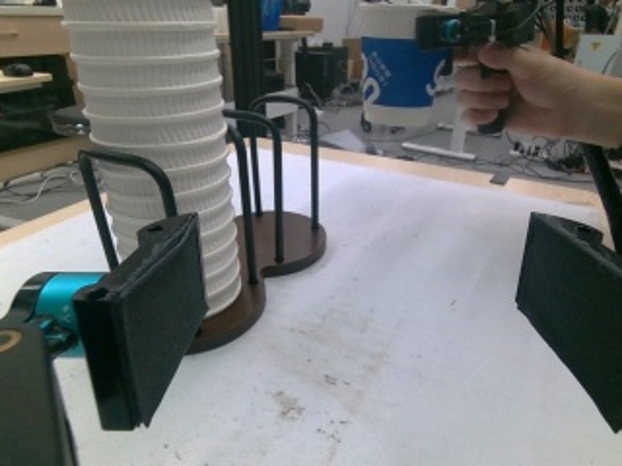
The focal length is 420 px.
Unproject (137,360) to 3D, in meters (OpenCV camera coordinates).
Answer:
(-0.029, 0.021, 0.070)

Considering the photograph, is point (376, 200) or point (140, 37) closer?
point (140, 37)

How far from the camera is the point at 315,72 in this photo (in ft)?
12.257

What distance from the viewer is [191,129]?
234 mm

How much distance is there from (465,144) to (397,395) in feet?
9.837

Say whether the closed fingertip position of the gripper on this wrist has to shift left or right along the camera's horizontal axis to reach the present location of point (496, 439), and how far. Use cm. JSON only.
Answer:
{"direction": "right", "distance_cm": 8.4}

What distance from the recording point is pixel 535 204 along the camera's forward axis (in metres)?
0.492

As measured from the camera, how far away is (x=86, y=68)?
0.216m

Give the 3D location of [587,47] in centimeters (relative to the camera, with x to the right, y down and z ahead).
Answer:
(288.3, -193.4, 426.4)

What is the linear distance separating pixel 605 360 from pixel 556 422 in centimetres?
19.2

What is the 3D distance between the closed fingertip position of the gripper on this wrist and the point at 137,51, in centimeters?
16.6

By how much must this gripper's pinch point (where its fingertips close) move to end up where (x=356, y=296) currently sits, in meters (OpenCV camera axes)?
(0.022, 0.042, 0.216)

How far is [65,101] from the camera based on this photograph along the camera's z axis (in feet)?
8.196

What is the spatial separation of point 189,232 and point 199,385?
0.614 feet

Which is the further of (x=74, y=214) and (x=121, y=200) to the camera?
(x=74, y=214)

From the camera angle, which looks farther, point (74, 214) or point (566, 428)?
point (74, 214)

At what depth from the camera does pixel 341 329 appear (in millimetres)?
296

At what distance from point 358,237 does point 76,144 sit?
8.925 ft

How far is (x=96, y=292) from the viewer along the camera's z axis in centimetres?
6.8

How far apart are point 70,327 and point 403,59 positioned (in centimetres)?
31.3

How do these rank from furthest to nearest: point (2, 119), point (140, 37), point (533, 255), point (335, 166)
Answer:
point (2, 119), point (335, 166), point (140, 37), point (533, 255)

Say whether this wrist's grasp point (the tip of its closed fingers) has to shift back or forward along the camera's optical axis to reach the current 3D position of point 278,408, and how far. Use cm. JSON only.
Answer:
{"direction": "forward", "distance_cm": 12.3}

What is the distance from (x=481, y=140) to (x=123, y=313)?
3303 millimetres

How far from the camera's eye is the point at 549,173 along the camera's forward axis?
2.460 metres

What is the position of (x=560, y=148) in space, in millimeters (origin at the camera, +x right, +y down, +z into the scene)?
(1619, -549, 2668)

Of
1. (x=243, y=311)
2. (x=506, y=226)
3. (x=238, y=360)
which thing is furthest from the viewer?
(x=506, y=226)

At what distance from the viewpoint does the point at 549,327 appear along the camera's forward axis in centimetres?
9.0
